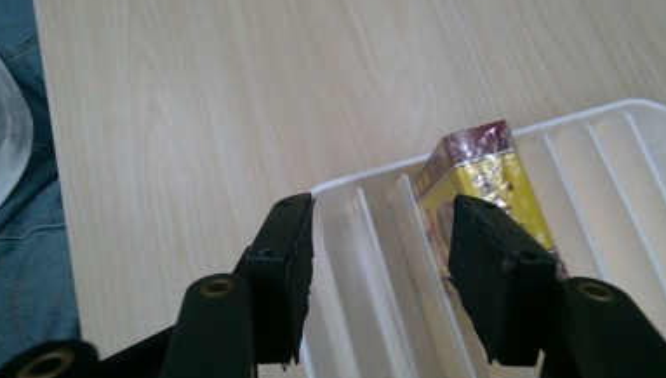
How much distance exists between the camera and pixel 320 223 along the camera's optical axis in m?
0.248

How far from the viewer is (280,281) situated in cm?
7.2

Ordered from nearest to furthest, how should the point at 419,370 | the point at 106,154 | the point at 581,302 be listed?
the point at 581,302
the point at 419,370
the point at 106,154

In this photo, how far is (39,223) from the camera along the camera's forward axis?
1.138ft

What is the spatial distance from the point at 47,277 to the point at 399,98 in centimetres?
33.1

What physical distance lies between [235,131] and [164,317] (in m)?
0.129

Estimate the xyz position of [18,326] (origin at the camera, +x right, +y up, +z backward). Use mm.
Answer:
(-268, -117, -327)

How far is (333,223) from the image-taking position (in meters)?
0.249

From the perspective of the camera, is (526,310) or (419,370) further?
(419,370)

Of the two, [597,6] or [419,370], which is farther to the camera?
[597,6]

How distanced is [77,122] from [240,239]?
144 mm

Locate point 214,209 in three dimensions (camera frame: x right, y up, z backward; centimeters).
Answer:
(-7.8, -1.4, -25.2)

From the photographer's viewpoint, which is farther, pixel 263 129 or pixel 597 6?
pixel 597 6

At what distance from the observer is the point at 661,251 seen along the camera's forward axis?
23.5 centimetres

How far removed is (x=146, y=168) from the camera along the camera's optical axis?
0.260 meters

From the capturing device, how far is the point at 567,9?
0.288 meters

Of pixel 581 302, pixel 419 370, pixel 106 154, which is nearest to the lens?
pixel 581 302

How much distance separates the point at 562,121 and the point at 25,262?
43.1 centimetres

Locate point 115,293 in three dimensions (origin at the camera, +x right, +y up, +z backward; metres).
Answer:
(-0.137, -0.066, -0.240)

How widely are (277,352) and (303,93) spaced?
22.1 centimetres

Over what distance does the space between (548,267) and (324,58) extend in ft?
0.797

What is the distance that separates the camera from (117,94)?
0.898 feet

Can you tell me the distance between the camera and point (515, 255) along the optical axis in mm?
69
